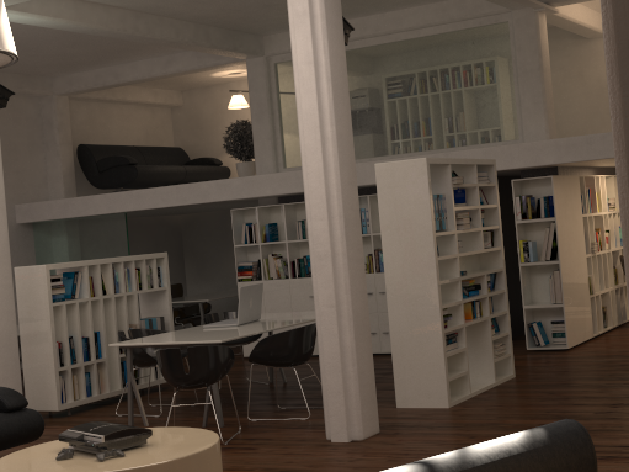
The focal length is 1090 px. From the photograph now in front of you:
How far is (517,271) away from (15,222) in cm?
912

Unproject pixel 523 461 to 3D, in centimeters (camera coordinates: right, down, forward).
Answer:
(83, 89, 432)

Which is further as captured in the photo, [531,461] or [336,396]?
[336,396]

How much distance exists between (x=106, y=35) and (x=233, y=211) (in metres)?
4.09

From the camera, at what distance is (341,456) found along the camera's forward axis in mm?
9778

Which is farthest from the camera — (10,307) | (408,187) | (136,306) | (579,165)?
(579,165)

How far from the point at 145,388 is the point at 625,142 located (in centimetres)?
1359

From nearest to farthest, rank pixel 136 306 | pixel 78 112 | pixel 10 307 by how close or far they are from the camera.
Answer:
pixel 10 307, pixel 136 306, pixel 78 112

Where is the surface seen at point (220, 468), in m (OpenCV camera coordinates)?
(-0.68, 1.70, 8.06)

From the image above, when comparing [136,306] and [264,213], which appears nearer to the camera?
[136,306]

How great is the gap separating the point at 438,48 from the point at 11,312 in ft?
25.1

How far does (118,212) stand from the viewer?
18.9m

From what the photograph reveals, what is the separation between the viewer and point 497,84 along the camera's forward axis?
53.7 ft

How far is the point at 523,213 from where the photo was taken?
15.6m

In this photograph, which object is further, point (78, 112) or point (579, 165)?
point (78, 112)

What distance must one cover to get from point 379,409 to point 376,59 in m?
7.15

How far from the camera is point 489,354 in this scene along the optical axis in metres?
12.9

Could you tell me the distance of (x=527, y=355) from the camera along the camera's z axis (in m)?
15.3

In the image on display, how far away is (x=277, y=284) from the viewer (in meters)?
17.8

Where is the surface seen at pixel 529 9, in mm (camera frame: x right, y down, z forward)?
(3161, -3324, 15866)

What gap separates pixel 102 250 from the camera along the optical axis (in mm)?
19623

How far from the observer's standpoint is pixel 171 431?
856cm

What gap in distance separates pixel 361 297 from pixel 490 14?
719cm
